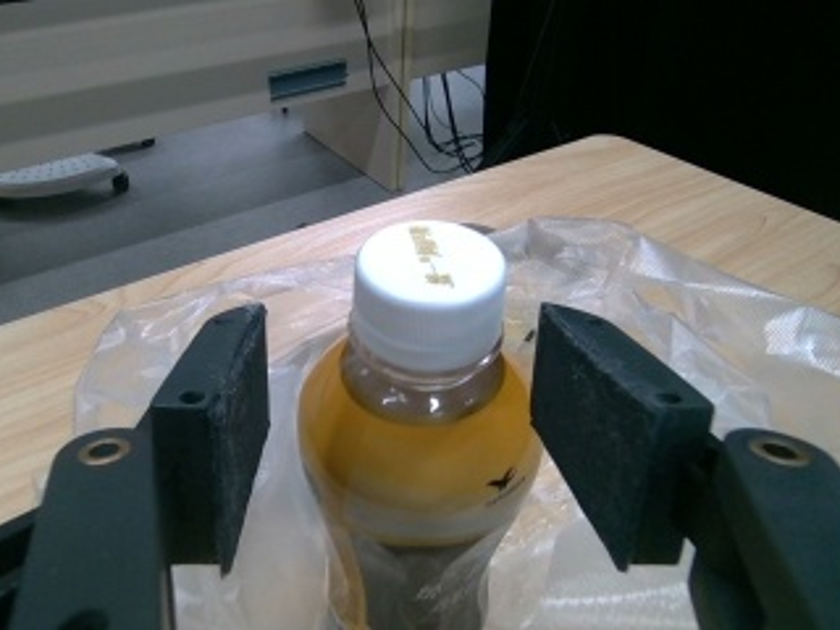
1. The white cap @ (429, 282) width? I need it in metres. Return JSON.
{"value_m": 0.027}
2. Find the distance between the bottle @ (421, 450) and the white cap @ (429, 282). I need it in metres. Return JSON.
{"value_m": 0.035}
